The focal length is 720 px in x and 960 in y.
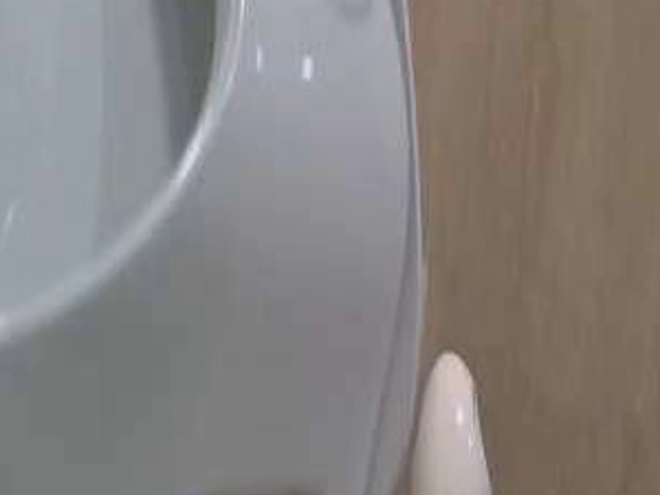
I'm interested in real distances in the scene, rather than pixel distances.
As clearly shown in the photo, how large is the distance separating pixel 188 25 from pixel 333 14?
0.055m

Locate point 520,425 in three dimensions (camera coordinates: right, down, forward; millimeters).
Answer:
(162, 113, 588)

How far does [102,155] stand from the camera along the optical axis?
0.283 metres

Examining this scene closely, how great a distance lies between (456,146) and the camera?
0.676 metres

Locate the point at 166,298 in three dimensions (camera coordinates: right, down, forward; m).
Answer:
(-0.053, 0.013, 0.242)

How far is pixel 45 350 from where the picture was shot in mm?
218

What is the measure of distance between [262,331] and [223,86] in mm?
65

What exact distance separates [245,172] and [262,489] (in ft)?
0.288

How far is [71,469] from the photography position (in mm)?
225

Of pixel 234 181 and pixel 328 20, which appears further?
pixel 328 20

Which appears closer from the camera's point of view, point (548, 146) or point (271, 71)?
point (271, 71)

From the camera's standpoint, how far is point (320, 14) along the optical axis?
290mm

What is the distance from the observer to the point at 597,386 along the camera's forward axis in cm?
54.3

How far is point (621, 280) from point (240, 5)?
38.3 centimetres

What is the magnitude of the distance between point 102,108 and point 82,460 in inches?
4.18

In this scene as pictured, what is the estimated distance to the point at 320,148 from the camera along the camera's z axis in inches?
11.04

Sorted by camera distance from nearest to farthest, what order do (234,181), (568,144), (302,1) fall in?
(234,181)
(302,1)
(568,144)

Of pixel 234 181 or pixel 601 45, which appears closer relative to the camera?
pixel 234 181

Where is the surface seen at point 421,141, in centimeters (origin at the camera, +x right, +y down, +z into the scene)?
(9.1, -7.7, 71.1)

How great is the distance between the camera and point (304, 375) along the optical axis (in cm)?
27.5

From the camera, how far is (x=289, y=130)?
0.273m

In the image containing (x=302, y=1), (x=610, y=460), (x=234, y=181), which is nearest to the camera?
(x=234, y=181)

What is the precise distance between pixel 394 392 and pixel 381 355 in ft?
0.058
